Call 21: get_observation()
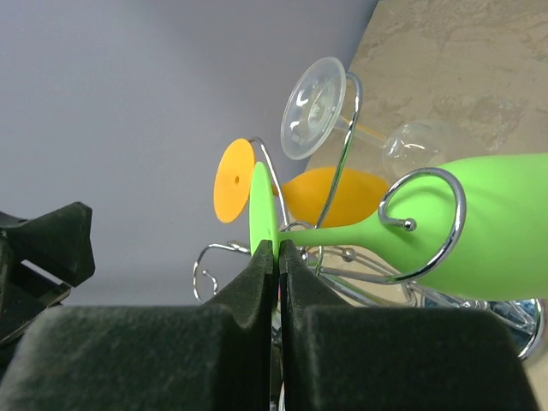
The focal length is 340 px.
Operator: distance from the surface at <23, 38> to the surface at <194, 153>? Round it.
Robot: approx. 32 centimetres
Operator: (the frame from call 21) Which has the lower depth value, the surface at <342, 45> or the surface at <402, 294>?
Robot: the surface at <402, 294>
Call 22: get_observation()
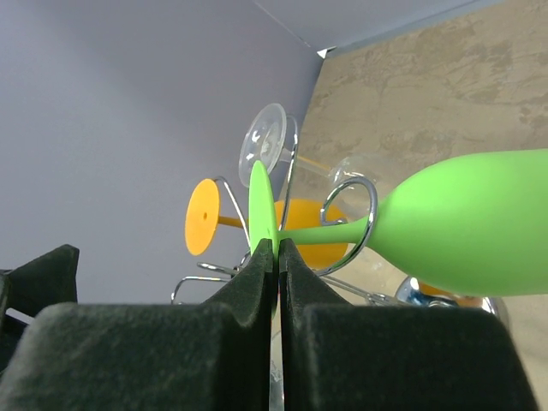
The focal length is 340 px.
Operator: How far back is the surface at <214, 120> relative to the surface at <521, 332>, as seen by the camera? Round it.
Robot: approx. 37 centimetres
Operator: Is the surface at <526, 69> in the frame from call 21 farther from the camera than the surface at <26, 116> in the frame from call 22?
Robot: no
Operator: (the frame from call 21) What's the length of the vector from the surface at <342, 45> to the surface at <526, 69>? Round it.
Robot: approx. 42 centimetres
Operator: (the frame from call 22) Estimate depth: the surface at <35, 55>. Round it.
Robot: approx. 56 centimetres
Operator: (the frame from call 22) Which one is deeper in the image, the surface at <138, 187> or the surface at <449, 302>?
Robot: the surface at <138, 187>
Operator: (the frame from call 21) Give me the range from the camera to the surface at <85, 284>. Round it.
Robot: approx. 66 centimetres
